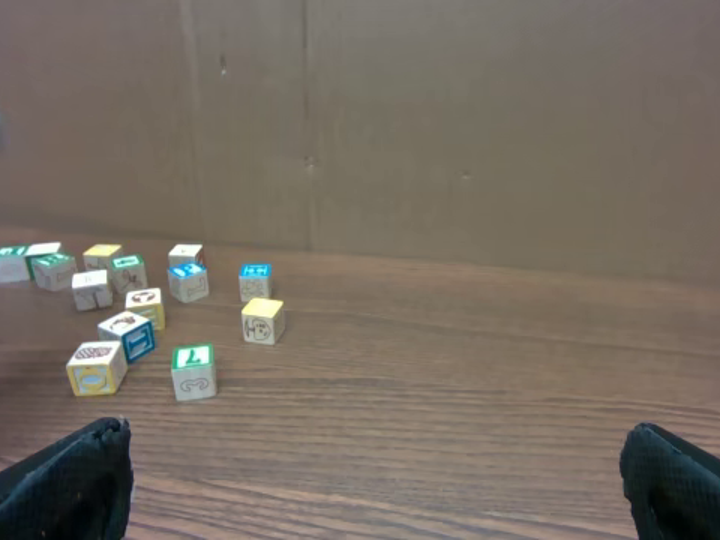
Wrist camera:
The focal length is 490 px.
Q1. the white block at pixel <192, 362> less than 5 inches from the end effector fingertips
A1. No.

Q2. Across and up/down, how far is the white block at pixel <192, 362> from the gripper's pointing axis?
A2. 6.0 inches left, 5.8 inches down.

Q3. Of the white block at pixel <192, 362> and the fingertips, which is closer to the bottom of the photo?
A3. The fingertips.

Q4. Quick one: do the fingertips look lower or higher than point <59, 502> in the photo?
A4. Higher.

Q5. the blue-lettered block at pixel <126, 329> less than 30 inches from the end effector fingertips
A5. Yes.

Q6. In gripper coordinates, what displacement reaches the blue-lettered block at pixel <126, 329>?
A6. 8.8 inches left, 5.7 inches down, 10.9 inches forward.

